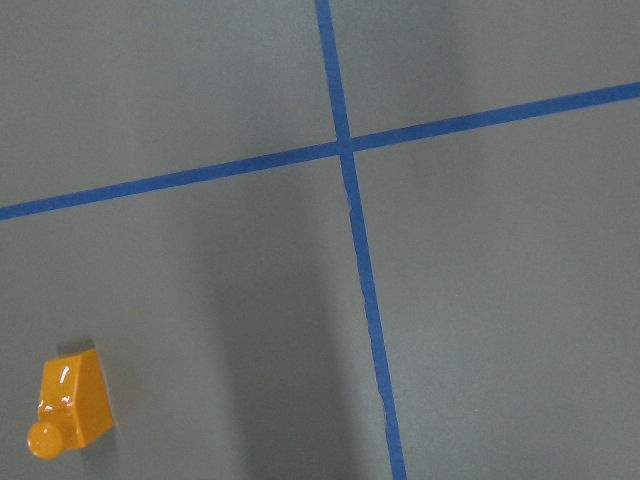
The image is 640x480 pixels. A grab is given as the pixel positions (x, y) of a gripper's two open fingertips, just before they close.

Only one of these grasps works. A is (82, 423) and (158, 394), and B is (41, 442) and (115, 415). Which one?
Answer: B

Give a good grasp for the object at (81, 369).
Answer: [[25, 414], [111, 398]]

